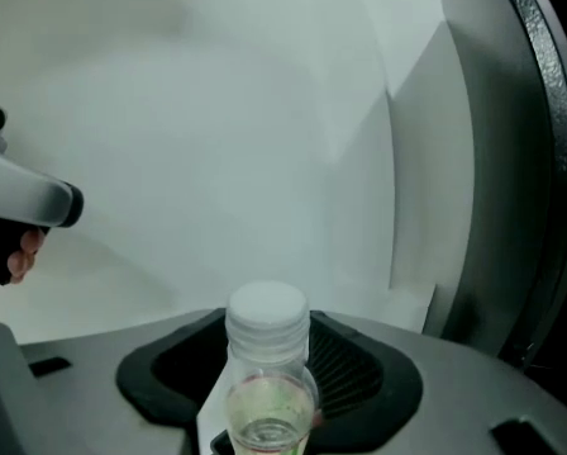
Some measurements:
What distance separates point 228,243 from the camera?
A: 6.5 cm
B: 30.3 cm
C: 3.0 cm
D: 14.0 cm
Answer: B: 30.3 cm
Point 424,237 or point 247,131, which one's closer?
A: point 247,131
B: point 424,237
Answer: A: point 247,131
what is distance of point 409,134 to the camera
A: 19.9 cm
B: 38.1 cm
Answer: B: 38.1 cm
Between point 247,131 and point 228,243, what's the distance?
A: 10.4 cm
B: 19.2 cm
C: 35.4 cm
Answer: B: 19.2 cm
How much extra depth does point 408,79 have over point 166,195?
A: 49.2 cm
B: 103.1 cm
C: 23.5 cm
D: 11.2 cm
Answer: D: 11.2 cm
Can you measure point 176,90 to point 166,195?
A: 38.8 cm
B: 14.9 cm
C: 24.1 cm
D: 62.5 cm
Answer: B: 14.9 cm
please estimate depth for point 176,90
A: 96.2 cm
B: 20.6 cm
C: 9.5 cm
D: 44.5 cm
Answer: B: 20.6 cm
